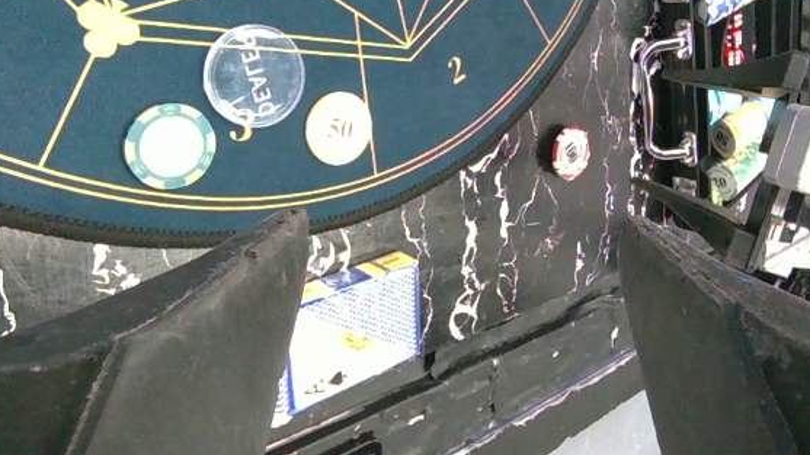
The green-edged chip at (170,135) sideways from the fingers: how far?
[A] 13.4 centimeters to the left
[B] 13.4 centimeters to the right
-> [A] 13.4 centimeters to the left
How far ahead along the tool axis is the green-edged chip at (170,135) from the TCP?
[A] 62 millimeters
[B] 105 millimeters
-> [B] 105 millimeters
